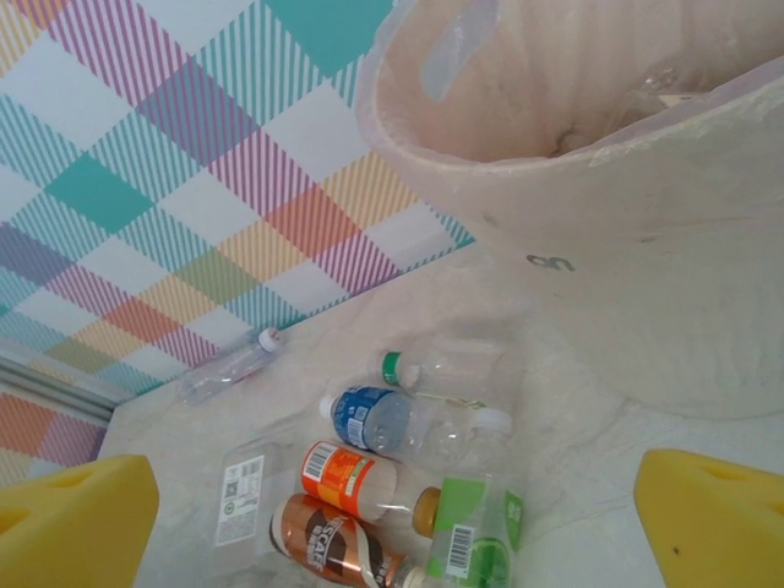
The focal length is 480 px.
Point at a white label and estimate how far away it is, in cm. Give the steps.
Position in the image: (240, 490)
Opposite edges: (234, 541), (244, 462)
Size in the image = √((244 − 234)² + (541 − 462)²) = 80 px
Real size ≈ 8.1 cm
Depth = focal length × real size ÷ size in the image = 480 × 8.1 ÷ 80 = 48.6 cm
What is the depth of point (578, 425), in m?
0.405
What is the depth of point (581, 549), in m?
0.357
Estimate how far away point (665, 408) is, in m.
0.361
